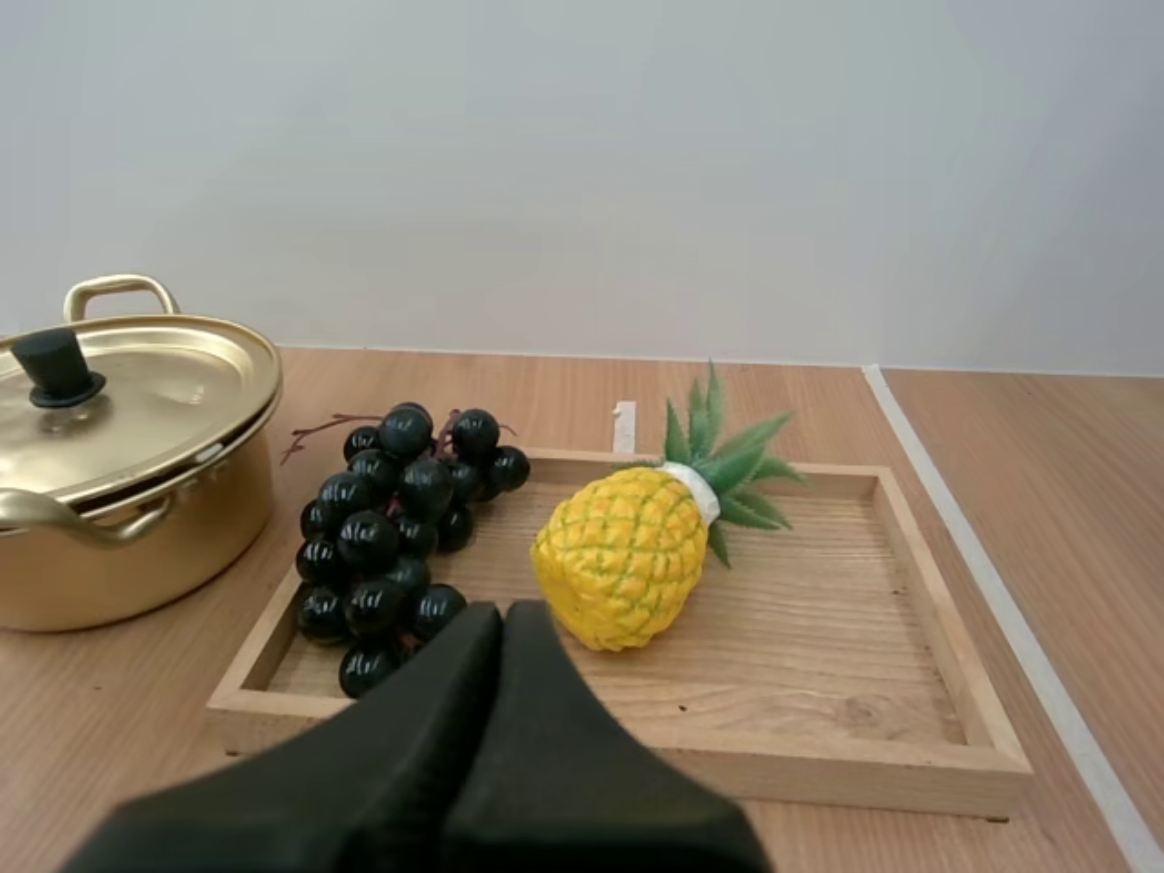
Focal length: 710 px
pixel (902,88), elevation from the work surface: 17 cm.
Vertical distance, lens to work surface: 22 cm.
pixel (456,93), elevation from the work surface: 17 cm.
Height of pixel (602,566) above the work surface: 6 cm.
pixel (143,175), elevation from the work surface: 12 cm.
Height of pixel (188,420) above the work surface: 7 cm.
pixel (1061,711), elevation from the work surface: 0 cm.
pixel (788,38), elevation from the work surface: 20 cm.
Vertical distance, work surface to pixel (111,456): 7 cm.
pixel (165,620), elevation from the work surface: 0 cm.
